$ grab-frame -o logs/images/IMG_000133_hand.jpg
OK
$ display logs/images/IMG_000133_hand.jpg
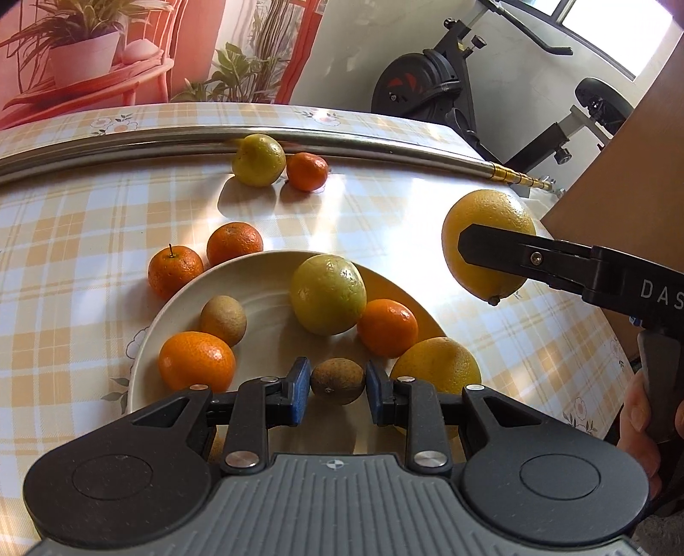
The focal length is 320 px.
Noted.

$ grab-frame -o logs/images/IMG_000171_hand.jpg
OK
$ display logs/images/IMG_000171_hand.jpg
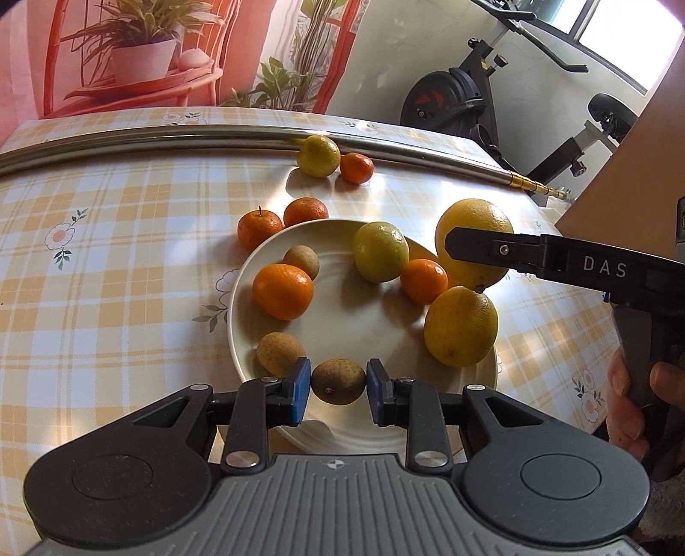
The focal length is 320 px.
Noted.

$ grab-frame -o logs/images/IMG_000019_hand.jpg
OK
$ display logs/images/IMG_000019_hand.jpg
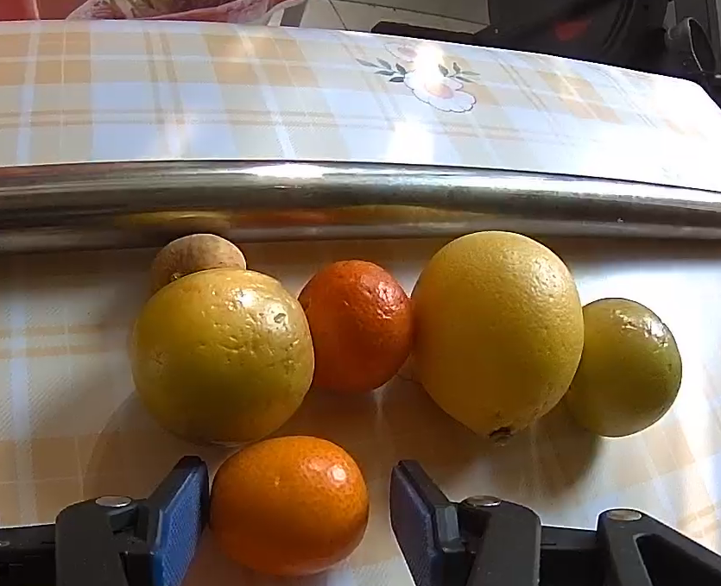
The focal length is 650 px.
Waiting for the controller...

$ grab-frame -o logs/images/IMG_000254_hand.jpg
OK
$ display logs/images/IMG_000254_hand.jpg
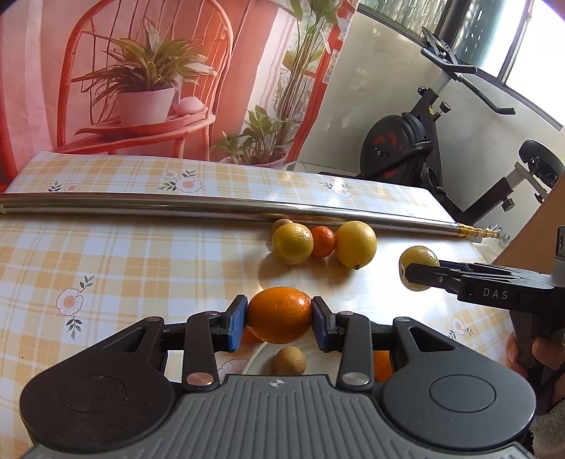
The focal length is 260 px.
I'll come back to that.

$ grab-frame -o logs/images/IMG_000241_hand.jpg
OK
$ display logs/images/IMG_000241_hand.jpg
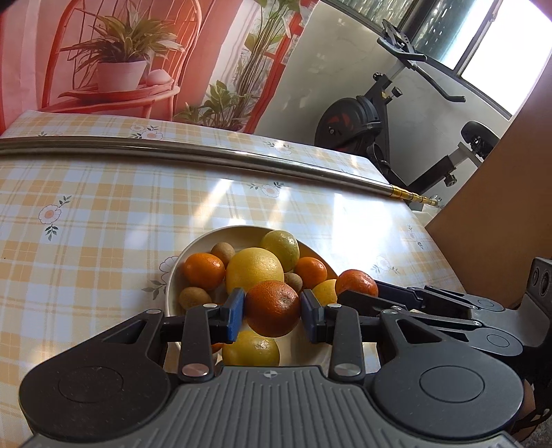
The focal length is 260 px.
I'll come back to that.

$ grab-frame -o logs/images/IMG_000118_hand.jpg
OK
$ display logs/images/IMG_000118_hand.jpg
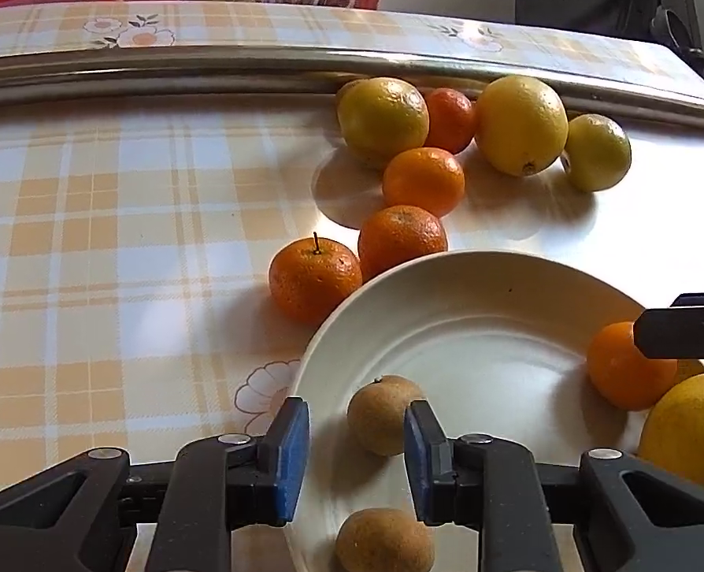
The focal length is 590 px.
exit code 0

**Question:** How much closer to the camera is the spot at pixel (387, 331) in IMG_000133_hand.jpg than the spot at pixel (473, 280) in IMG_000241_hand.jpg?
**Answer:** 26.5 centimetres

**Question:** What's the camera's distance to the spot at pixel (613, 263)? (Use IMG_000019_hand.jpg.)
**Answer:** 28.5 centimetres

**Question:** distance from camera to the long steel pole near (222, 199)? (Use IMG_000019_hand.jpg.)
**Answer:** 19.4 centimetres

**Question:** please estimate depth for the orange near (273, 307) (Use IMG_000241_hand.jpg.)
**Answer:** 13.1 centimetres

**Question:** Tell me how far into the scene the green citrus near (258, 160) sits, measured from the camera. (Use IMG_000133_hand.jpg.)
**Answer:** 24.0 centimetres

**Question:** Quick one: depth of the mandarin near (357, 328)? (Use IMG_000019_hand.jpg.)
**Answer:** 17.6 centimetres

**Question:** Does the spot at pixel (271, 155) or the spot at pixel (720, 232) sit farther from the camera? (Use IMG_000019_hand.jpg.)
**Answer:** the spot at pixel (720, 232)

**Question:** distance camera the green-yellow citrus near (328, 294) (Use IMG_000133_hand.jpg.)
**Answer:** 17.6 centimetres

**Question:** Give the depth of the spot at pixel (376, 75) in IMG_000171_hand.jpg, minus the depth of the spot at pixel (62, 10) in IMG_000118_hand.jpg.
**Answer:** 90.9 centimetres

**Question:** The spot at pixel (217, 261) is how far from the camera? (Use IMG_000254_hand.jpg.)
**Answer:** 28.0 centimetres

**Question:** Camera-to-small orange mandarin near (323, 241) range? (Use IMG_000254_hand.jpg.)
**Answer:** 30.6 centimetres

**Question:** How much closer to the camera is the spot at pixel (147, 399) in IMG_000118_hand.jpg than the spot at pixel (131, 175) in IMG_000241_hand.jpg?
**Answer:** 11.4 centimetres

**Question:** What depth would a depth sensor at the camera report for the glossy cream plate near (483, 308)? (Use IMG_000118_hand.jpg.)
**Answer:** 24.2 centimetres

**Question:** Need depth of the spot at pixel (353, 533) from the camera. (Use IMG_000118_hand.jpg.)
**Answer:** 15.7 centimetres

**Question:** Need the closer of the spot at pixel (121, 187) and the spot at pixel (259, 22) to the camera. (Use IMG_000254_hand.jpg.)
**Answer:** the spot at pixel (121, 187)

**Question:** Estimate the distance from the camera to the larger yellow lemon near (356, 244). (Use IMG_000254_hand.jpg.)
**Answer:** 30.0 centimetres

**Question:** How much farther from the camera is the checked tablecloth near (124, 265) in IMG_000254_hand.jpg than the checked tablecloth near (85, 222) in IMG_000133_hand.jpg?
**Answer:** 5.3 centimetres

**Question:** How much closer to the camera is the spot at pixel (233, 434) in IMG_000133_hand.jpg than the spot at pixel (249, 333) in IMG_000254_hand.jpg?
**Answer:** 14.8 centimetres

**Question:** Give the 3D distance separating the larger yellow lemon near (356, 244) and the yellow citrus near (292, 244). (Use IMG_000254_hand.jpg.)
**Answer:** 7.8 centimetres

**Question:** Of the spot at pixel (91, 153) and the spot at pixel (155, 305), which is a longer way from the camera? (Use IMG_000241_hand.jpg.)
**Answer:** the spot at pixel (91, 153)

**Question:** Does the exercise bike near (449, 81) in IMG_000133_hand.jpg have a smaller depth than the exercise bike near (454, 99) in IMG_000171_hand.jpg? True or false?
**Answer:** true

